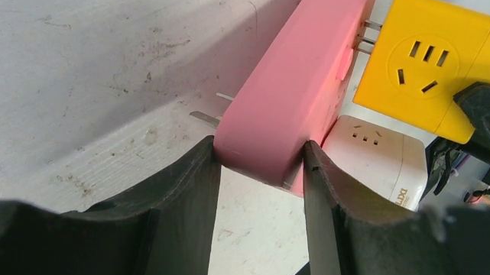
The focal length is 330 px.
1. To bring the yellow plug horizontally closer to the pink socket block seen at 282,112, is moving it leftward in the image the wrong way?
no
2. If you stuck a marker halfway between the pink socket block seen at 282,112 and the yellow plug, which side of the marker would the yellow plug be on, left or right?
right
